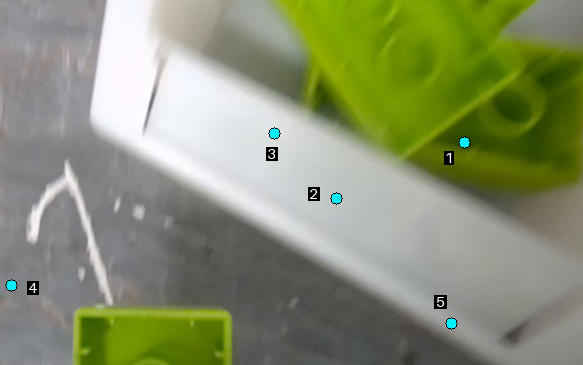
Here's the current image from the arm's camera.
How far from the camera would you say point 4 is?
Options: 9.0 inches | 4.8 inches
4.8 inches

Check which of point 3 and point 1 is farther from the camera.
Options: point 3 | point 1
point 1

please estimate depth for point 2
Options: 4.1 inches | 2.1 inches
4.1 inches

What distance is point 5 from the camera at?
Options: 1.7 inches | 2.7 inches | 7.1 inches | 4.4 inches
4.4 inches

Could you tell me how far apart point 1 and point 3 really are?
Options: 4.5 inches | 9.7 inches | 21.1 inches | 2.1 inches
2.1 inches

